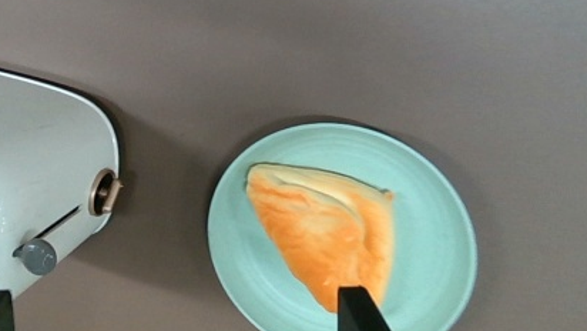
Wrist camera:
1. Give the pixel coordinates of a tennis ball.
There isn't a tennis ball in this view.
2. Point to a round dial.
<103, 191>
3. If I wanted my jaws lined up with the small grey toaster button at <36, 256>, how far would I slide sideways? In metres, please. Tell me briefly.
Close to 0.105 metres left.
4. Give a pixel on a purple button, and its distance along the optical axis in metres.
I can't see the purple button here.
